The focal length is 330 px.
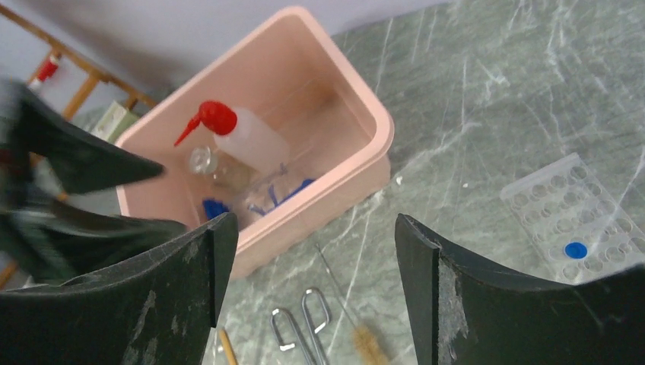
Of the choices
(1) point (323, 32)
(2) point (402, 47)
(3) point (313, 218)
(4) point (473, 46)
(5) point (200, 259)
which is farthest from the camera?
(2) point (402, 47)

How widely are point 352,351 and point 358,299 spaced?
0.185 feet

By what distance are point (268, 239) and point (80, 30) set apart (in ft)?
1.520

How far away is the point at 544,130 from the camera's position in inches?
14.39

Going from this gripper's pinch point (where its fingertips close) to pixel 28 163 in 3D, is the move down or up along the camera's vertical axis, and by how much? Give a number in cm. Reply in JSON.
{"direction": "up", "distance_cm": 2.9}

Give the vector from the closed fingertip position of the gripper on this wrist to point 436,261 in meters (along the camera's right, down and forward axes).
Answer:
(0.037, 0.005, -0.054)

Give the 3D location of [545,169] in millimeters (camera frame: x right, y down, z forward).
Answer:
(218, -12, 328)

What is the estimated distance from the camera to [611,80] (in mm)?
356

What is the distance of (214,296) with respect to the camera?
0.419 feet

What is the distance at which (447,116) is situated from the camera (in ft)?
1.346

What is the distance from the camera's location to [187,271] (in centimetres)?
10.3

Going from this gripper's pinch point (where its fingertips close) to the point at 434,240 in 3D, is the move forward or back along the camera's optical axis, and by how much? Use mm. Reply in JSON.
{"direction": "back", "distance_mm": 41}

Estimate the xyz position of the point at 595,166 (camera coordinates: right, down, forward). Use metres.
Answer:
(0.277, -0.015, 0.338)

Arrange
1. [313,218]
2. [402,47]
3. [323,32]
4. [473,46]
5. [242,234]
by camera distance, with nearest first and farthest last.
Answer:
[242,234]
[323,32]
[313,218]
[473,46]
[402,47]

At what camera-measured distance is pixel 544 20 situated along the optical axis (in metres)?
0.403

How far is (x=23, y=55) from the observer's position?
53.8 centimetres

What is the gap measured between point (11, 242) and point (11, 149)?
5.1 cm

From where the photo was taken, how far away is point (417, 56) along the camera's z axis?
0.451 metres

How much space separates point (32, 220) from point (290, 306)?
29.5 centimetres

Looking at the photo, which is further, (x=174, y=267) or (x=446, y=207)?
(x=446, y=207)

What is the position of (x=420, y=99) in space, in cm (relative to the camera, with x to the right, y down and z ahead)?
(12.1, -10.6, 43.0)

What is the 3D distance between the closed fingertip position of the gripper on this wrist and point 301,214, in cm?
19.3

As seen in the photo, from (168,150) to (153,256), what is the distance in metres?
0.377

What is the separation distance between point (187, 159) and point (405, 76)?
319 mm

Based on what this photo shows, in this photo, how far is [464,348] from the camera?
77mm

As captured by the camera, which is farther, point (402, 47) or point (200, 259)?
point (402, 47)

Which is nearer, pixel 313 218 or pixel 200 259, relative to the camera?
pixel 200 259
